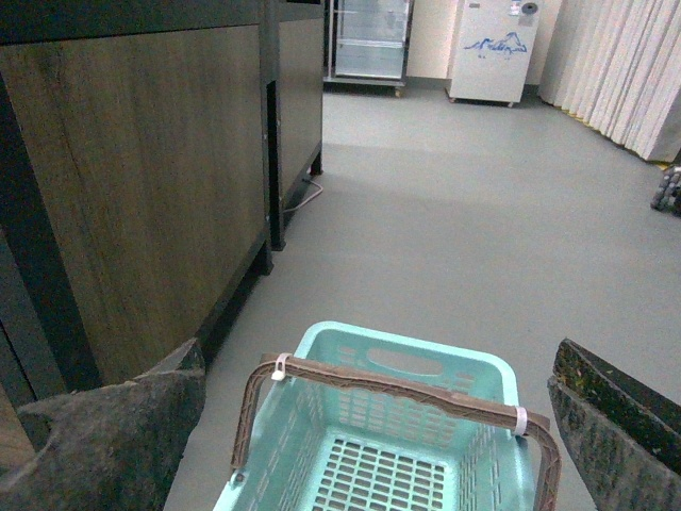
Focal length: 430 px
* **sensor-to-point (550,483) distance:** 338 millimetres.
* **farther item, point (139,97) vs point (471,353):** Point (471,353).
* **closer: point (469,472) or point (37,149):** Point (37,149).
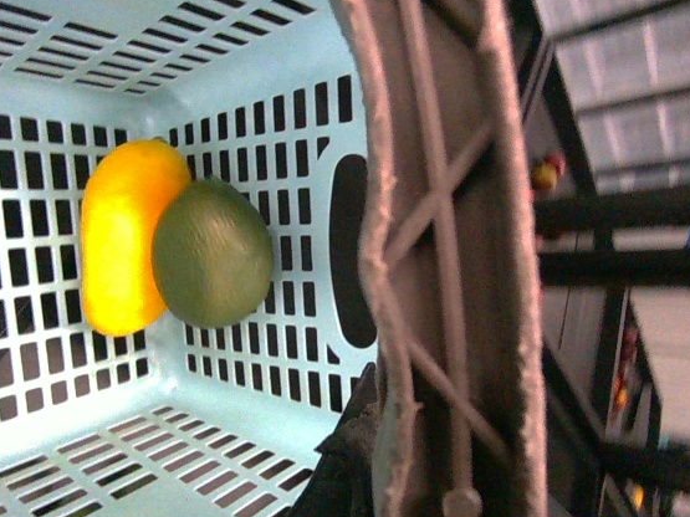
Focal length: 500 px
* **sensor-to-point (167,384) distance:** 347 millimetres.
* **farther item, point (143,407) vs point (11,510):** Point (143,407).
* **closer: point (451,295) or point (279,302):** Point (451,295).
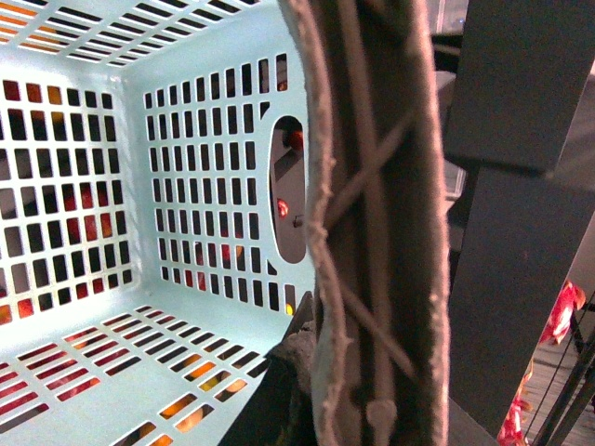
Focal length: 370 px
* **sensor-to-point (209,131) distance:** 291 millimetres.
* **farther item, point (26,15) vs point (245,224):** Point (245,224).
